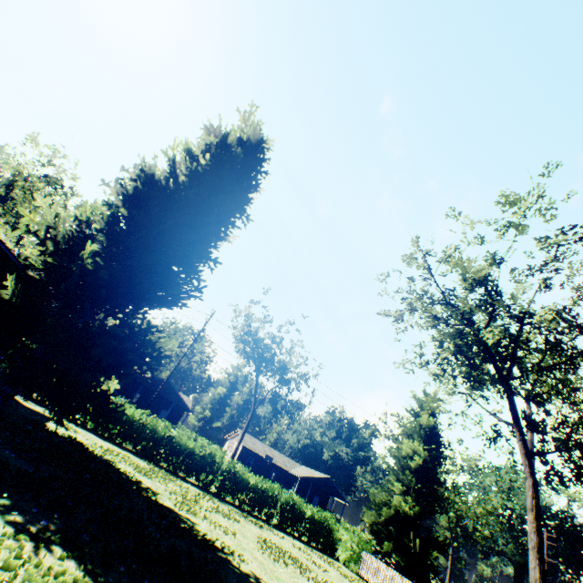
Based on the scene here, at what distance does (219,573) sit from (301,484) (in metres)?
54.5

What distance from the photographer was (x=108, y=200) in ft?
42.0

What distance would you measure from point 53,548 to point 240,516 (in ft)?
46.6

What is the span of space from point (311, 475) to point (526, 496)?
41.6 meters

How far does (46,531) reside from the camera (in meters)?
5.25

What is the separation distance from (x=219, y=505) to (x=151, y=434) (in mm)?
6106

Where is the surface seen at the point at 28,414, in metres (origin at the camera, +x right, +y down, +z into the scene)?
(-11.70, 5.45, 12.98)

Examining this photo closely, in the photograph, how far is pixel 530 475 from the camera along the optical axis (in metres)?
15.4

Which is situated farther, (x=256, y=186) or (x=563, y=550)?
(x=563, y=550)

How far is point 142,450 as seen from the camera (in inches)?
723

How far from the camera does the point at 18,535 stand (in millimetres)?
4844

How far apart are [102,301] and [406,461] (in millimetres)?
27531

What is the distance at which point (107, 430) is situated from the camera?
1795 centimetres

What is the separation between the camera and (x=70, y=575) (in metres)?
4.59

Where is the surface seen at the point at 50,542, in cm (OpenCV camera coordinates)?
(-423, 440, 511)

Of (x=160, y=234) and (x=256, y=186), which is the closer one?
(x=160, y=234)

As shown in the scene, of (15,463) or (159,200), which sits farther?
(159,200)

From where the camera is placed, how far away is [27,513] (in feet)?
18.3

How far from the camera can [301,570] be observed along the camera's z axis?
12516 millimetres

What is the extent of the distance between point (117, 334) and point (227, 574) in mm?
9127

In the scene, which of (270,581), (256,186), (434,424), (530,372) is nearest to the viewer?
(270,581)

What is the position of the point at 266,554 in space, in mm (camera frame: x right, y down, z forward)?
(-1029, 10791, 11969)

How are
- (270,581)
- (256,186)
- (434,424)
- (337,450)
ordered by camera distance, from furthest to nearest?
(337,450)
(434,424)
(256,186)
(270,581)
